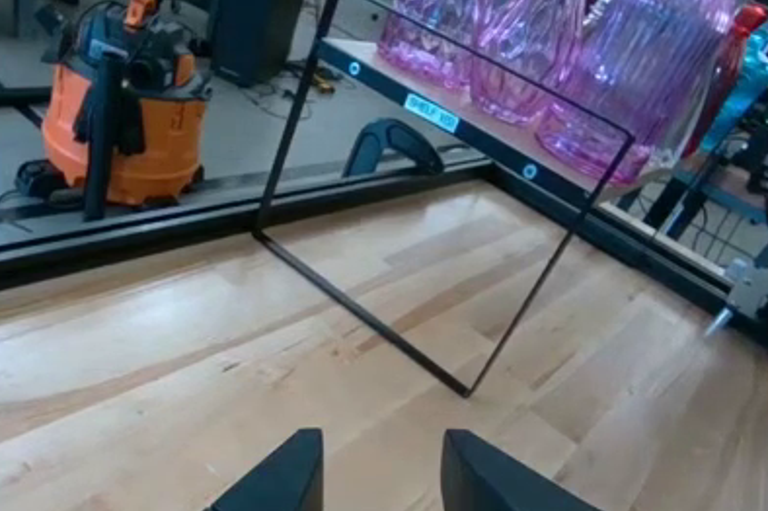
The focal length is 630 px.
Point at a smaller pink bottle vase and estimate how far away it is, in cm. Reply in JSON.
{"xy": [531, 30], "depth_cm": 35.3}
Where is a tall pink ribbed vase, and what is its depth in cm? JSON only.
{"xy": [634, 73], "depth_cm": 32.8}
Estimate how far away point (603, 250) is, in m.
0.72
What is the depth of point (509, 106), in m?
0.37
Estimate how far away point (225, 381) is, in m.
0.34
